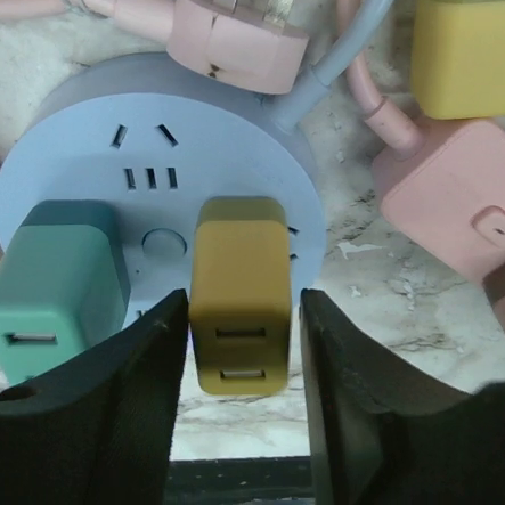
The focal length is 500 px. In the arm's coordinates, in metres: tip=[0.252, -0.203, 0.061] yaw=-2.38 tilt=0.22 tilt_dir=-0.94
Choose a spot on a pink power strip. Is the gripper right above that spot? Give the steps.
Pink power strip: at (474, 202)
Spot straight below the gripper: (245, 299)
Error right in the picture ≈ 0.073 m
Error up in the picture ≈ 0.019 m
Picture right, in the arm's axes = (cos(yaw), sin(yaw)) = (cos(-2.38), sin(-2.38)) = (-0.724, -0.690)
Picture up, in the arm's axes = (-sin(yaw), cos(yaw)) = (0.690, -0.724)
Move = error right * picture right + error up * picture up = 0.073 * (-0.724, -0.690) + 0.019 * (0.690, -0.724) = (-0.040, -0.064) m
Goal = tip + move = (0.252, -0.203) + (-0.040, -0.064) = (0.212, -0.267) m
Distance to move = sqrt((-0.040)^2 + (-0.064)^2) = 0.075 m
Lined up (within 0.02 m)? 0.075 >= 0.02, so no
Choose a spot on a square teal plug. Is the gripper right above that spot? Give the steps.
Square teal plug: at (51, 310)
Spot straight below the gripper: (245, 299)
Error right in the picture ≈ -0.046 m
Error up in the picture ≈ 0.019 m, ignoring height (the point only appears below the landing spot because of the viewpoint)
Picture right, in the arm's axes = (cos(yaw), sin(yaw)) = (cos(-2.38), sin(-2.38)) = (-0.724, -0.690)
Picture up, in the arm's axes = (-sin(yaw), cos(yaw)) = (0.690, -0.724)
Move = error right * picture right + error up * picture up = -0.046 * (-0.724, -0.690) + 0.019 * (0.690, -0.724) = (0.046, 0.018) m
Goal = tip + move = (0.252, -0.203) + (0.046, 0.018) = (0.298, -0.185) m
Distance to move = sqrt(0.046^2 + 0.018^2) = 0.049 m
Lined up (within 0.02 m)? 0.049 >= 0.02, so no
